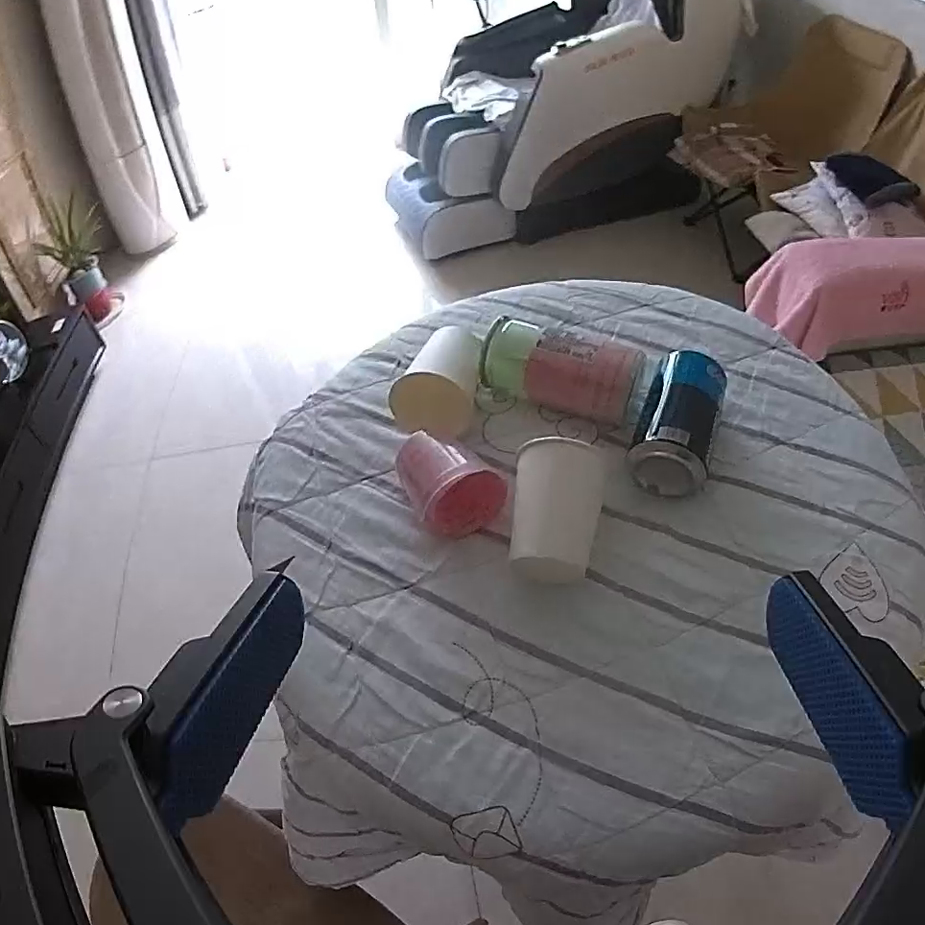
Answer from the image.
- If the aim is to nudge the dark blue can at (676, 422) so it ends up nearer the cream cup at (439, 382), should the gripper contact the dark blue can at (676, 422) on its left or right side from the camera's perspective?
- Right
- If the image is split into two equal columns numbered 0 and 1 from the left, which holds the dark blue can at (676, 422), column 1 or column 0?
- Column 1
